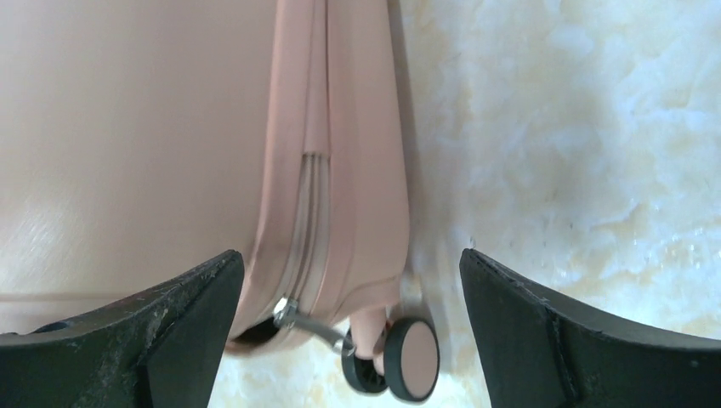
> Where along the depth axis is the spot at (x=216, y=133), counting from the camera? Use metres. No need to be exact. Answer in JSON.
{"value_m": 0.15}
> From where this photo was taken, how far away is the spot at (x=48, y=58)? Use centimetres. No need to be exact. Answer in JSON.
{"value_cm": 13}
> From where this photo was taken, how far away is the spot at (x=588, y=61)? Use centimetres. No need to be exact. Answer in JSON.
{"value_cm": 20}
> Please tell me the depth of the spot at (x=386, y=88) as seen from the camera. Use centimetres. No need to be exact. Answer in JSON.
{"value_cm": 22}
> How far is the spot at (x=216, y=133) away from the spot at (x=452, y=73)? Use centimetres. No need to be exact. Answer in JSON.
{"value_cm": 18}
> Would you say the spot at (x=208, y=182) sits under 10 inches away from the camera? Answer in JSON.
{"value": true}
